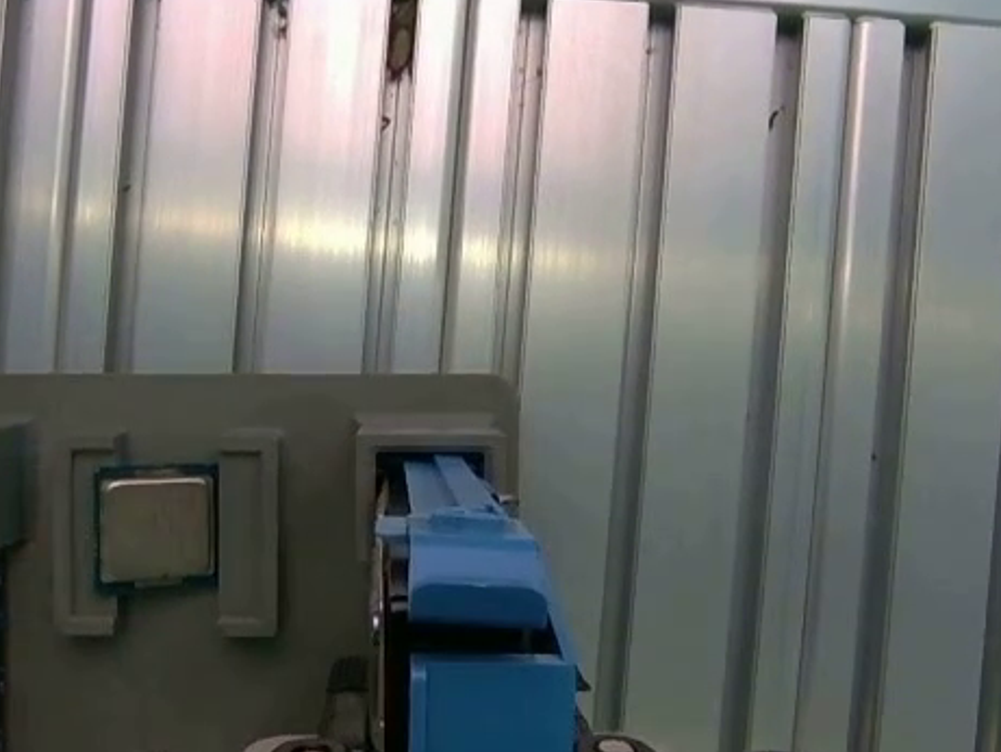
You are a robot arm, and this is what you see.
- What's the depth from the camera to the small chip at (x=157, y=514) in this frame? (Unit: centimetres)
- roughly 24.9 cm
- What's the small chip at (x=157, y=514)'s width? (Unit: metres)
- roughly 0.033 m
